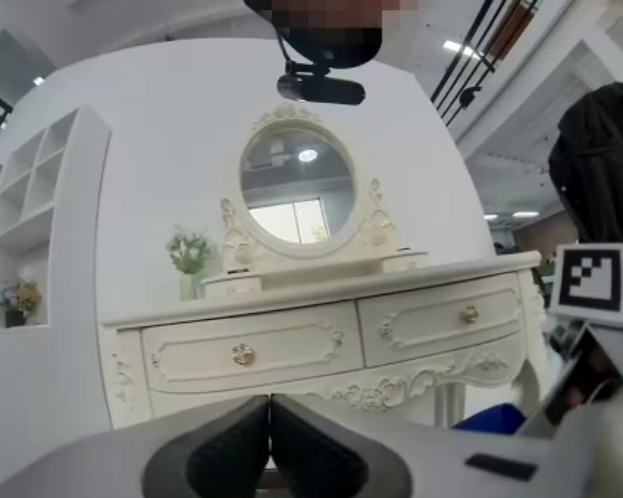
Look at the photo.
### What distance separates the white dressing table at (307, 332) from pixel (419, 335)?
approx. 8.0 inches

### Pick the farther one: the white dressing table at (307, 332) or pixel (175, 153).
pixel (175, 153)

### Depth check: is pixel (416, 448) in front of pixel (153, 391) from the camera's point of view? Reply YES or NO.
YES

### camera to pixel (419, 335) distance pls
approx. 14.6 inches

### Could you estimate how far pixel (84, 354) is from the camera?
approx. 21.6 inches

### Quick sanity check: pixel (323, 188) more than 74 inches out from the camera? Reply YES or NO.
NO

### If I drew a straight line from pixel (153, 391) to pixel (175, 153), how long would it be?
approx. 40.5 inches

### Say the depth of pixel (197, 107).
approx. 39.3 inches

